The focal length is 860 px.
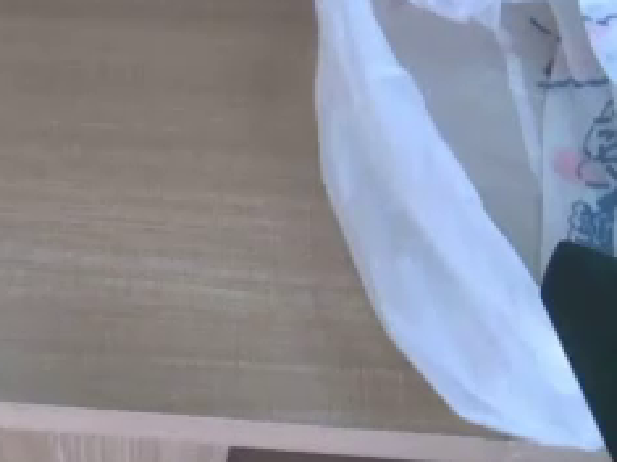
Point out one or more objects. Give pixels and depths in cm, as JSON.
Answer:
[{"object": "bag", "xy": [518, 169], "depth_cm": 52.6}]

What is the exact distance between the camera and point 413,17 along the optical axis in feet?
1.91

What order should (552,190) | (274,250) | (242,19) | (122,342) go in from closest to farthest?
(122,342)
(274,250)
(552,190)
(242,19)

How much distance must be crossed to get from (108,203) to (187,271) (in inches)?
2.36

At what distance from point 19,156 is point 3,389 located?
147 mm

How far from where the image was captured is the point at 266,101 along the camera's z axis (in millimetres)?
530

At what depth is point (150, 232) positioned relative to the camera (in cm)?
45.3

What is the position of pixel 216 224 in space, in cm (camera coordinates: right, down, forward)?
(-4.9, -0.3, 46.4)

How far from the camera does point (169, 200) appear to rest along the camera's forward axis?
1.537 feet

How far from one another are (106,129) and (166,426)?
18.4 cm

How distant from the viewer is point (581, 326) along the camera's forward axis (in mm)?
128

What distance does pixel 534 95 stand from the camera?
563 mm

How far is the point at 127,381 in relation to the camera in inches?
15.52

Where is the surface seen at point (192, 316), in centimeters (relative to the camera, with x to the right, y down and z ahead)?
(-5.7, 4.2, 42.4)

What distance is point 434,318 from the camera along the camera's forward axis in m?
0.38

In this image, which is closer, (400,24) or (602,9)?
(602,9)

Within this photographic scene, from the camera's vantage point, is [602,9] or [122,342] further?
[602,9]

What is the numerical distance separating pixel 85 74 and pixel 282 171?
0.13 metres
